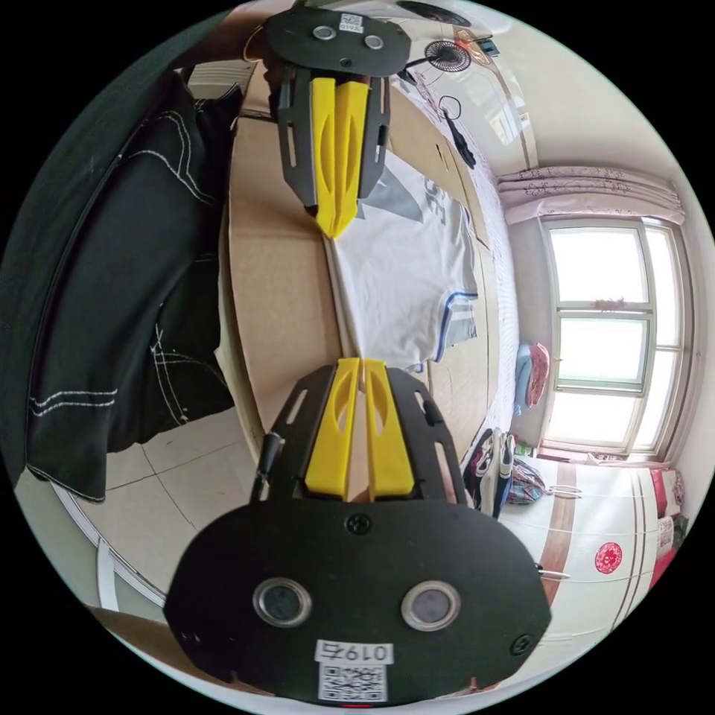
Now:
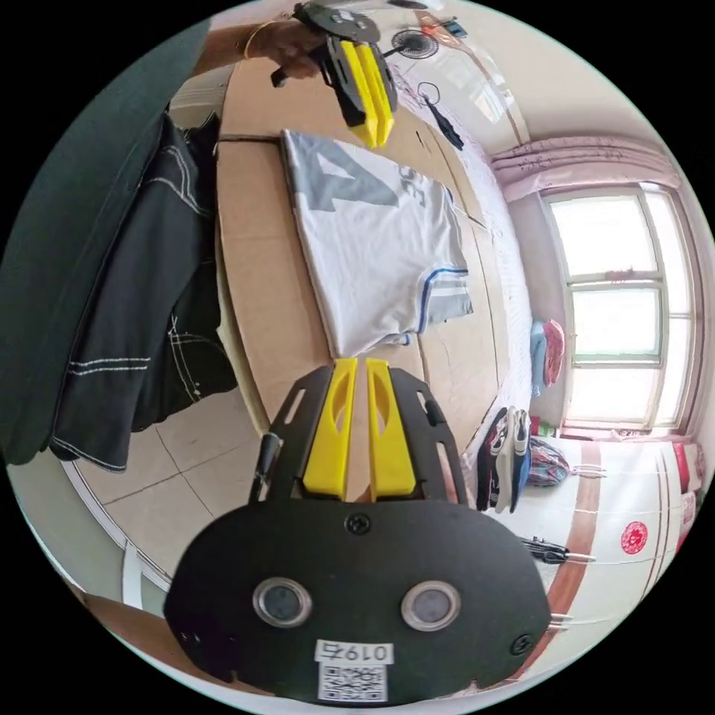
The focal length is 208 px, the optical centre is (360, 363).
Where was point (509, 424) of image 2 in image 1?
[495, 447]
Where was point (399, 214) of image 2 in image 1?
[423, 230]
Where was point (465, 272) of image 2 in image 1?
[475, 296]
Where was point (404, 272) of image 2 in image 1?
[426, 294]
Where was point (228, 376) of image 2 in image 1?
[223, 402]
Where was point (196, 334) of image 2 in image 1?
[187, 355]
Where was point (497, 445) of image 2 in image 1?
[483, 466]
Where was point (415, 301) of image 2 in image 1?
[435, 327]
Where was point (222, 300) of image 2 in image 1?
[223, 311]
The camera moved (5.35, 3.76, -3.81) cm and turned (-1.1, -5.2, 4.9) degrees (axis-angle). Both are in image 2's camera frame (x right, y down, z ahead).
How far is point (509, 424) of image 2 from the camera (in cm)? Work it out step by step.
In image 1: (495, 447)
Lens distortion: too large to triangulate
Depth ~ 87.5 cm
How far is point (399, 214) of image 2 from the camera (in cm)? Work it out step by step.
In image 1: (423, 230)
Lens distortion: too large to triangulate
Depth ~ 40.0 cm
